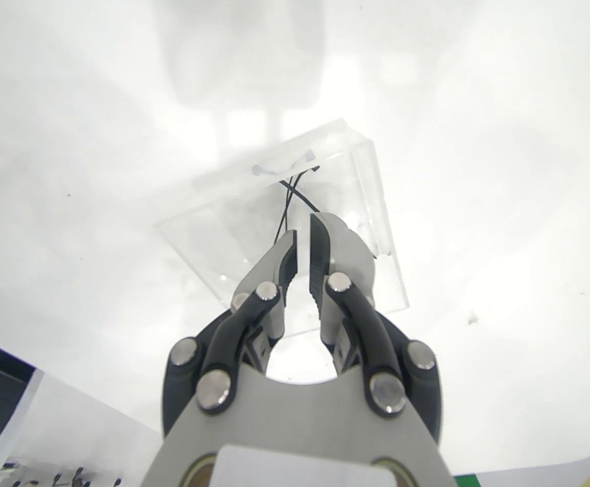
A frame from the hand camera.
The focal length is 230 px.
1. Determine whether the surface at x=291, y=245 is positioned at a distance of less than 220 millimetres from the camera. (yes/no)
yes
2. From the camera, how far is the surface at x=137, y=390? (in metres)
0.273 metres
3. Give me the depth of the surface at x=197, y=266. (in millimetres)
163 millimetres
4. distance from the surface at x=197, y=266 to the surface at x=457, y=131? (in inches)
6.9 inches
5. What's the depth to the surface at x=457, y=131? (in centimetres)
10.9 centimetres
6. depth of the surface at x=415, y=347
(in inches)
2.8 inches
